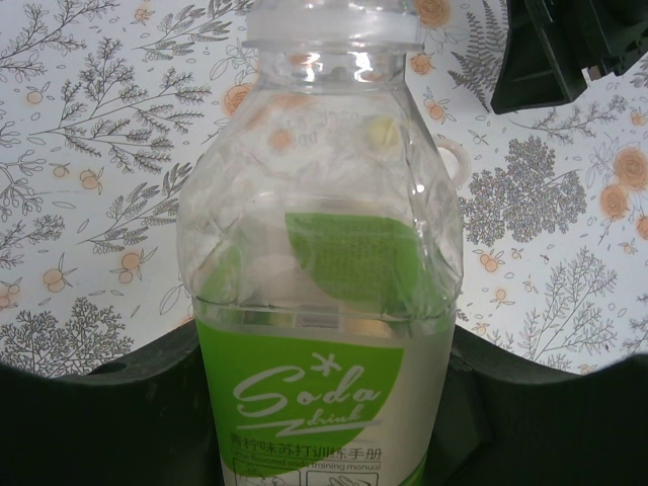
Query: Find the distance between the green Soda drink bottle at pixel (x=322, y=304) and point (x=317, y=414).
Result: 2.1 cm
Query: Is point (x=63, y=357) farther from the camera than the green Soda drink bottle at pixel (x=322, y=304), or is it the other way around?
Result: point (x=63, y=357)
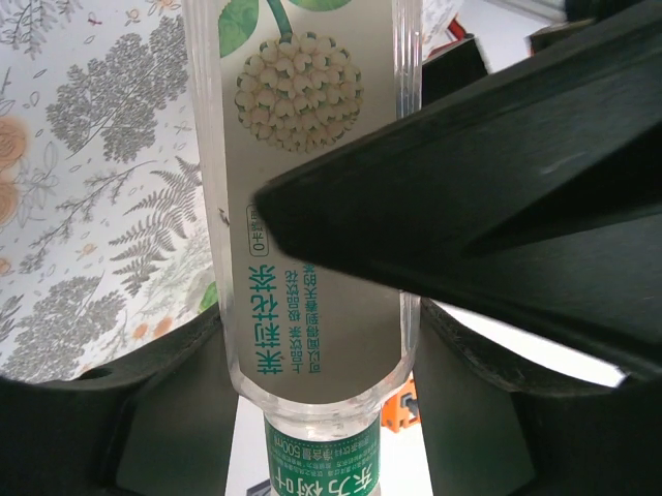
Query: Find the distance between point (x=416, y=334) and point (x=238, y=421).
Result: 75.8 cm
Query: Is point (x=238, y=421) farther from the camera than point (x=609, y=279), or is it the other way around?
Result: point (x=238, y=421)
